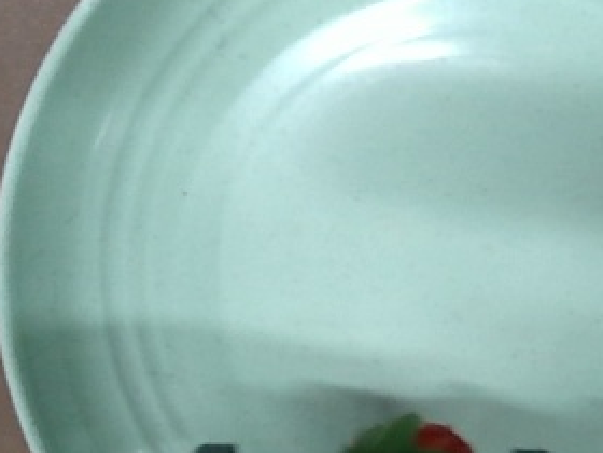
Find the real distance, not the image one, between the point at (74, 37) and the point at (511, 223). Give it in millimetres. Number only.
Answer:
98
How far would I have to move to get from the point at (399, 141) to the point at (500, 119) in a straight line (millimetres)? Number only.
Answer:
23
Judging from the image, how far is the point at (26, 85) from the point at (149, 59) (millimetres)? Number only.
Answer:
39
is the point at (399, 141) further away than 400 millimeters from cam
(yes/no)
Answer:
no
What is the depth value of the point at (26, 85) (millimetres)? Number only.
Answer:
204
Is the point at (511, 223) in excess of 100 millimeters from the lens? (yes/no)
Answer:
yes
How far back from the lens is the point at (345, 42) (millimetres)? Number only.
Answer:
180
